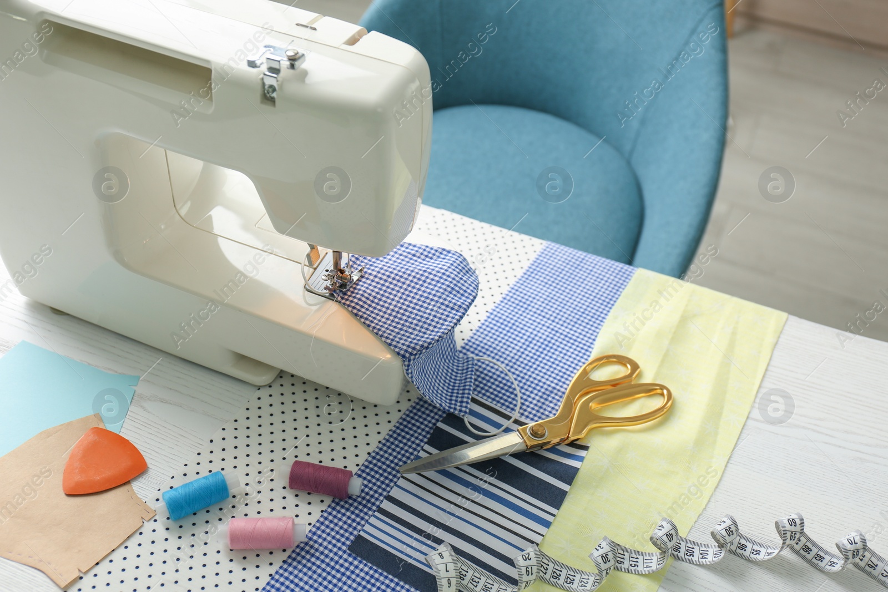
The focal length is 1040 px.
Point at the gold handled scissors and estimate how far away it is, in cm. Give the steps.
Position in the image: (563, 421)
Opposite edges: (403, 474), (664, 386)
Size in pixels = sqrt((664 - 403)**2 + (474 - 386)**2) = 275 px
Physical size ~ 21.0 cm
Distance = focal length * physical size / size in pixels = 1040 * 21.0 / 275 = 79.4 cm
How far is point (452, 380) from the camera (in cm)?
80.9
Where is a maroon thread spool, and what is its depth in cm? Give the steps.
Position in the image: (321, 479)
Opposite edges: (276, 470), (361, 487)
Size in pixels = sqrt((361 - 276)**2 + (487 - 470)**2) = 87 px
Physical size ~ 6.2 cm
Distance = focal length * physical size / size in pixels = 1040 * 6.2 / 87 = 74.1 cm
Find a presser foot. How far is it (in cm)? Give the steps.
Position in the image: (331, 273)
Opposite edges: (312, 272), (359, 278)
Size in pixels = sqrt((359 - 312)**2 + (278 - 272)**2) = 47 px
Physical size ~ 3.7 cm
Distance = focal length * physical size / size in pixels = 1040 * 3.7 / 47 = 81.9 cm
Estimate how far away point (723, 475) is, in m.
0.778
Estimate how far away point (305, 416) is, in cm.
79.8
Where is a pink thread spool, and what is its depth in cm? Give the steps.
Position in the image: (262, 534)
Opposite edges: (220, 534), (304, 532)
Size in pixels = sqrt((304 - 220)**2 + (534 - 532)**2) = 84 px
Physical size ~ 5.9 cm
Distance = focal length * physical size / size in pixels = 1040 * 5.9 / 84 = 73.0 cm
